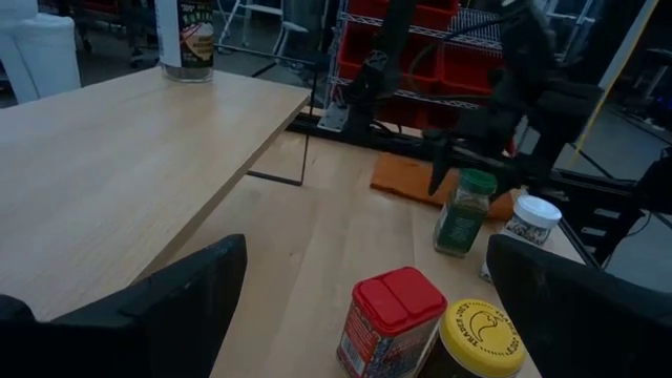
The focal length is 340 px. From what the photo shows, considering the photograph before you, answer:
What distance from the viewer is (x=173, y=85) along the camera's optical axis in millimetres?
379

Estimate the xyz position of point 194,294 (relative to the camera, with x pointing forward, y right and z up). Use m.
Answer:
(0.076, -0.032, -0.023)

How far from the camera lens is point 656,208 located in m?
0.66

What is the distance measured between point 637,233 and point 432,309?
2.74 metres

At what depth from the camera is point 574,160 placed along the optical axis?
9.675 feet

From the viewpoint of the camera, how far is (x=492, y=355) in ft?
0.62

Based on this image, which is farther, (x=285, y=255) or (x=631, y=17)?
(x=631, y=17)

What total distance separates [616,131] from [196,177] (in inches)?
205.45

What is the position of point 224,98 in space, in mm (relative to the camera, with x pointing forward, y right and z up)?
(369, -124, 103)

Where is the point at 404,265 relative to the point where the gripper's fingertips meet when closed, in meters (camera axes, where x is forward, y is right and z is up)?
(0.299, 0.070, -0.068)

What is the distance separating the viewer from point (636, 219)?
2.186 ft

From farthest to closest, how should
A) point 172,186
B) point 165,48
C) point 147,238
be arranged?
point 165,48
point 172,186
point 147,238

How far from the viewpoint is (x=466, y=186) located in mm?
387

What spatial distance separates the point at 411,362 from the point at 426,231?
22.6 cm

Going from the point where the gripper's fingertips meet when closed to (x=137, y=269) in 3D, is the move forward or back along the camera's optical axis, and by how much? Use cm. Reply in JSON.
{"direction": "forward", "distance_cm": 4.3}

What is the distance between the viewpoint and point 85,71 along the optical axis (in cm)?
299.5

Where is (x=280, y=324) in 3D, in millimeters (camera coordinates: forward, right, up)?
(311, -53, -121)

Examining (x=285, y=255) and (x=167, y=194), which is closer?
(x=167, y=194)

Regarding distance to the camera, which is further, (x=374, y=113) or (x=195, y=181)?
(x=374, y=113)

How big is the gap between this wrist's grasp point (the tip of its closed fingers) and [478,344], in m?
0.13

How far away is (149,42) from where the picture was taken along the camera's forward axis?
3.71 meters

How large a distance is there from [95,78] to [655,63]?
6.13 m

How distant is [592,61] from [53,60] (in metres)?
2.80

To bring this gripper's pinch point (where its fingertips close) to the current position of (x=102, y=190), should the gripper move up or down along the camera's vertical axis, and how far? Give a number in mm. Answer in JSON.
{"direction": "up", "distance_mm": 20}

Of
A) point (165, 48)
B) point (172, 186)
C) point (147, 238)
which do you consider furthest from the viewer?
point (165, 48)

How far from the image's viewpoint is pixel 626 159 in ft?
10.68

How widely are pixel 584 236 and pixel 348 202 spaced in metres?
0.53
